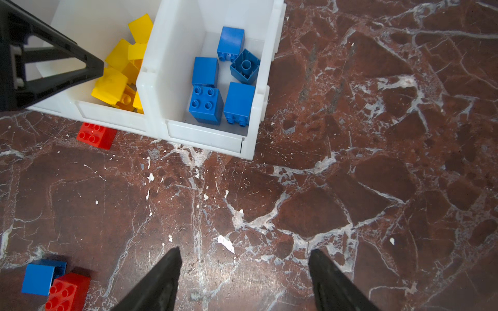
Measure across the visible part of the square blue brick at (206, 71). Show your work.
Physical size ≈ 3.4 cm
Endpoints: (193, 70), (218, 73)
Size in the image = √((218 - 193)² + (73 - 70)²) = 25 px
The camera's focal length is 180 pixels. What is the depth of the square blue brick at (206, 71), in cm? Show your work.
Depth = focal length × physical size / size in the image = 180 × 3.4 / 25 = 24.5 cm
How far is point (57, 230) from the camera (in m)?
0.243
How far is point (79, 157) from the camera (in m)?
0.258
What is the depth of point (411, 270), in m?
0.205
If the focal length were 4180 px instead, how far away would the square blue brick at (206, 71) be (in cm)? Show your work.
Depth = focal length × physical size / size in the image = 4180 × 3.4 / 25 = 568.5 cm
